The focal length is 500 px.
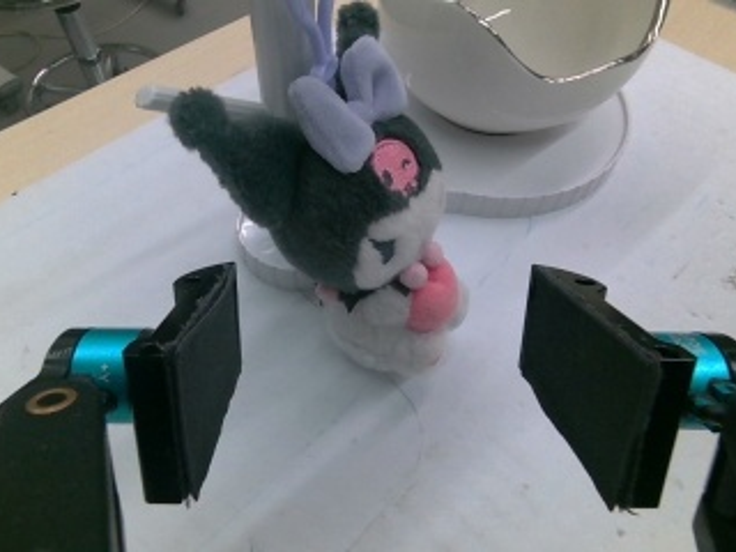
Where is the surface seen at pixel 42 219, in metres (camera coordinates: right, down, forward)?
(-0.167, -0.029, 0.242)

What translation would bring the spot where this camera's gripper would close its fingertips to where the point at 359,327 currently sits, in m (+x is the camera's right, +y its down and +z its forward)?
(-0.006, 0.013, 0.073)

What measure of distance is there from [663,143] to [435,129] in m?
0.138

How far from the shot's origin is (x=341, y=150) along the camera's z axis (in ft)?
0.456

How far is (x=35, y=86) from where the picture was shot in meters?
1.052

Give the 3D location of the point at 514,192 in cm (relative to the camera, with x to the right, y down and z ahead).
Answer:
(7.3, -4.2, 25.7)

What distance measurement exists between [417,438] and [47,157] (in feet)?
0.888

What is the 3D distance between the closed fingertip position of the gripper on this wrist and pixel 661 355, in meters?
0.056

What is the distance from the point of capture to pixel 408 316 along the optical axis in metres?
0.180

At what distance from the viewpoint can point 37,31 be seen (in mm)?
1361

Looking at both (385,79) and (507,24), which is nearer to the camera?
(385,79)

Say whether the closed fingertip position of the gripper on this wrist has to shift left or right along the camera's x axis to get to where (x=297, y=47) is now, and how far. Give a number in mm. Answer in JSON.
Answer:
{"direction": "left", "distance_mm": 23}

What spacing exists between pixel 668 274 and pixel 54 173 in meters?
0.322

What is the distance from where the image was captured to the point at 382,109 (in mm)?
154

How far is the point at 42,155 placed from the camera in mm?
291

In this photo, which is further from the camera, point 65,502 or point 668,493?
point 668,493

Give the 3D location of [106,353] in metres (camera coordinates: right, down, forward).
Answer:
(-0.041, 0.012, 0.076)

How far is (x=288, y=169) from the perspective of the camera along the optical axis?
5.62 inches

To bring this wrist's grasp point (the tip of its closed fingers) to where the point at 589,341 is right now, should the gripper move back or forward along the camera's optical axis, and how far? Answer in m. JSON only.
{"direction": "back", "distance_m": 0.027}

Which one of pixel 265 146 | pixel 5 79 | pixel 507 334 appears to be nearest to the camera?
pixel 265 146

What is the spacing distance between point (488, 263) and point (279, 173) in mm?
139

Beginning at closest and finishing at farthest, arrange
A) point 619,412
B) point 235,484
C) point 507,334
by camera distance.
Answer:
point 619,412, point 235,484, point 507,334

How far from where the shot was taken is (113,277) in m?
0.227

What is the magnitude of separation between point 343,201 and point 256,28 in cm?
5.7

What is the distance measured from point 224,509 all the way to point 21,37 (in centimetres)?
167.4

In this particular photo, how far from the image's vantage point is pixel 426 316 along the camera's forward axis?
0.181 meters
